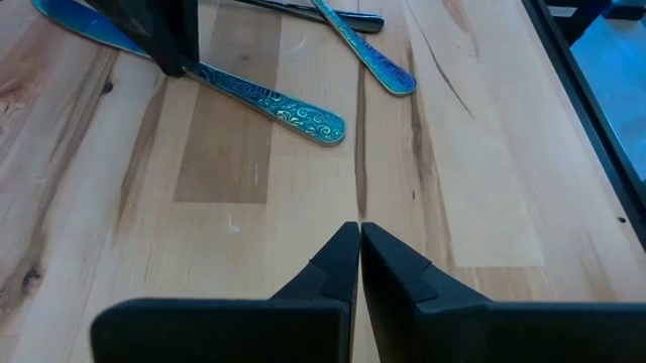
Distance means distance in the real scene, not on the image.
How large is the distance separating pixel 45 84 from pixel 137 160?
0.269ft

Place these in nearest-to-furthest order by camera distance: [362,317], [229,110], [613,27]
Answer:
[362,317]
[229,110]
[613,27]

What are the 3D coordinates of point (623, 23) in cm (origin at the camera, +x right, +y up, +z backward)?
(154.0, 83.2, -168.0)

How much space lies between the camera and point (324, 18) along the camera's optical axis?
0.226 m

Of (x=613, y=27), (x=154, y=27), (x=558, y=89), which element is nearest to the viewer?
(x=154, y=27)

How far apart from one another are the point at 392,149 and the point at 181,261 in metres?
0.118

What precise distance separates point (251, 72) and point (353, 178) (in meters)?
0.094

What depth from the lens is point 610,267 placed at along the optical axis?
0.503 ft

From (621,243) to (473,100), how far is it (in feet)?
0.350

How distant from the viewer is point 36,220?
14.3 centimetres

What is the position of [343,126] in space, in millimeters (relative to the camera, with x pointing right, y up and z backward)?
(10, 32, -180)

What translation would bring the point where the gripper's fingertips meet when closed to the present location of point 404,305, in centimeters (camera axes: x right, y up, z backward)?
(0.4, -0.3, 4.9)

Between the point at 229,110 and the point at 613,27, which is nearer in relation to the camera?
the point at 229,110

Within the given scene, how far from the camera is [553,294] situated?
0.477 ft

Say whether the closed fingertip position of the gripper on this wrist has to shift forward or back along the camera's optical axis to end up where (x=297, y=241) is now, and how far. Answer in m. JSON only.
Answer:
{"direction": "forward", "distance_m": 0.039}

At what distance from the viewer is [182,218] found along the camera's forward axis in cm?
14.9

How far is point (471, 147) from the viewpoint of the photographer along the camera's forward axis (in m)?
0.184

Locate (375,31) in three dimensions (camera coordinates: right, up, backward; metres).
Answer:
(0.035, 0.107, -0.227)

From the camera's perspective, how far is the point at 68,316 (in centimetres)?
12.6

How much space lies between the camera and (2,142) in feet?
0.532

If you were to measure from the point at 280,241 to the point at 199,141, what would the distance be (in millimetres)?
70

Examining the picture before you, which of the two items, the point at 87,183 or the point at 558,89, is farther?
the point at 558,89

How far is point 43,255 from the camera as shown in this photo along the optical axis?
0.136 m

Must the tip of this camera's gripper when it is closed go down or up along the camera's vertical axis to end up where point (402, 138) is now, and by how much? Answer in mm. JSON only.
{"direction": "up", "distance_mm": 45}

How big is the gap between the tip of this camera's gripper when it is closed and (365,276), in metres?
0.021

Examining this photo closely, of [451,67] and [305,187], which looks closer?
[305,187]
